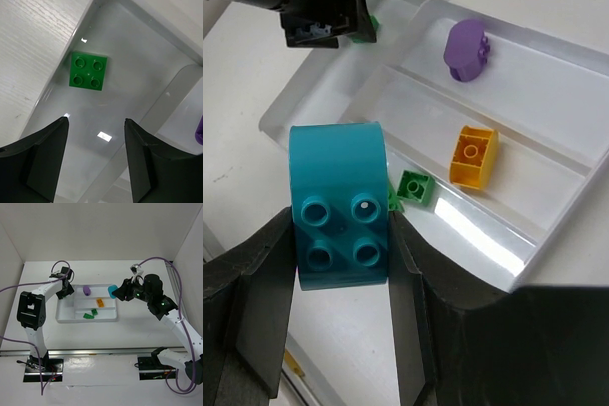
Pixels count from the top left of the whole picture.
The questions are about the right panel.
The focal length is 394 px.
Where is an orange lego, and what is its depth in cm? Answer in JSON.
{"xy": [473, 157], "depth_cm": 38.1}
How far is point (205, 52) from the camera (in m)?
0.73
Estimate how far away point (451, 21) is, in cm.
49.4
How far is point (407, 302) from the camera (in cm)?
8.2
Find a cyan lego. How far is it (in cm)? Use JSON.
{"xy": [337, 193], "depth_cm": 12.9}
